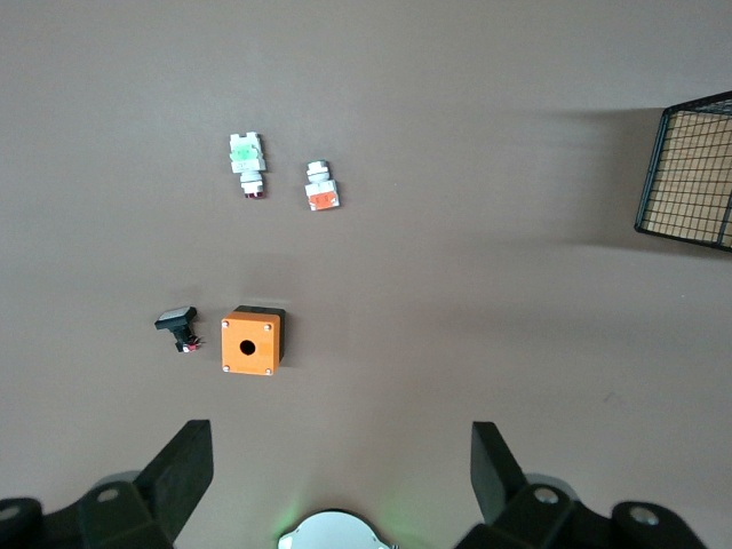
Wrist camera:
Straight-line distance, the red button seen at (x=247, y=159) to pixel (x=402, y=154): 20.2cm.
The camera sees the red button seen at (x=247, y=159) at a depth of 57.7cm.
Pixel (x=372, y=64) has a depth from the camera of 56.4cm.
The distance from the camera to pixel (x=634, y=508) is 10.0cm.
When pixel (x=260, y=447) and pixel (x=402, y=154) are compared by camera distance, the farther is pixel (x=260, y=447).
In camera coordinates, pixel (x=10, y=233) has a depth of 64.0cm.
